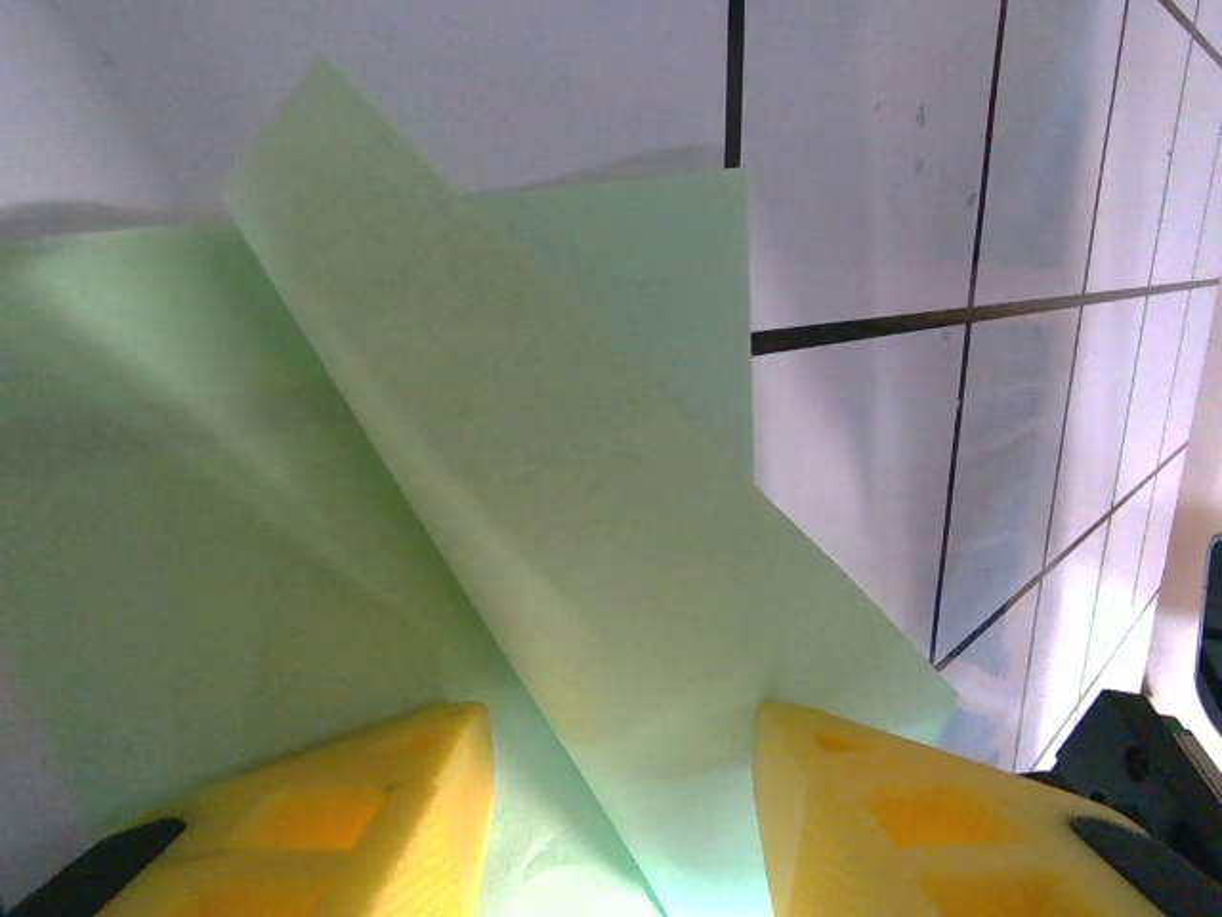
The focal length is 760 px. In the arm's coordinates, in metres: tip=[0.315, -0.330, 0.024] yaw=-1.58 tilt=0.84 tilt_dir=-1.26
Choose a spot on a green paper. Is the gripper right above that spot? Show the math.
Green paper: pixel (652, 597)
Going straight down, the gripper lands at: (595, 725)
Gap right in the image ≈ 0.007 m
Gap up in the image ≈ 0.017 m
Image right, in the arm's axes = (cos(yaw), sin(yaw)) = (cos(-1.58), sin(-1.58)) = (-0.009, -1.000)
Image up, in the arm's axes = (-sin(yaw), cos(yaw)) = (1.000, -0.009)
Move = gap right × image right + gap up × image up = 0.007 × (-0.009, -1.000) + 0.017 × (1.000, -0.009) = (0.017, -0.007) m
Target = tip + move = (0.315, -0.330) + (0.017, -0.007) = (0.332, -0.337) m
Length of the move = √(0.017² + (-0.007)²) = 0.018 m
Lined up (within 0.02 m)? 0.018 < 0.02, so yes
